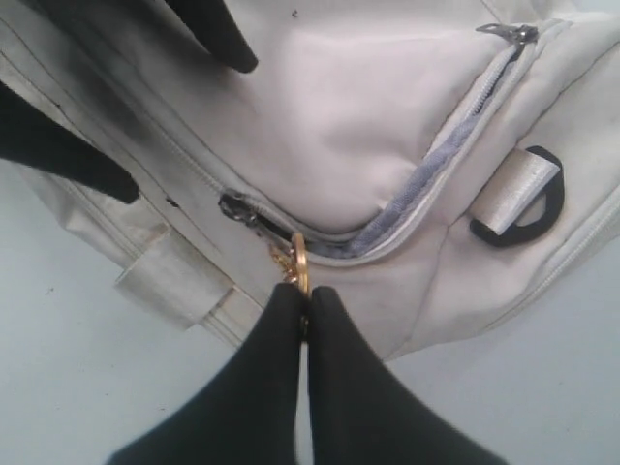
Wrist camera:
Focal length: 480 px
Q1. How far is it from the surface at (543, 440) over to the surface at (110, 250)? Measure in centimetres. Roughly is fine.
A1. about 42 cm

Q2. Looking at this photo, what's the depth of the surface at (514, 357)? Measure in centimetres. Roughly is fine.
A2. about 43 cm

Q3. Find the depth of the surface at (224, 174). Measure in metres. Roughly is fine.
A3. about 0.22 m

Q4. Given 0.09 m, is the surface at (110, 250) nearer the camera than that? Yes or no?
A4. no

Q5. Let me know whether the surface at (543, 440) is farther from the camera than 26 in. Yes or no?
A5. no

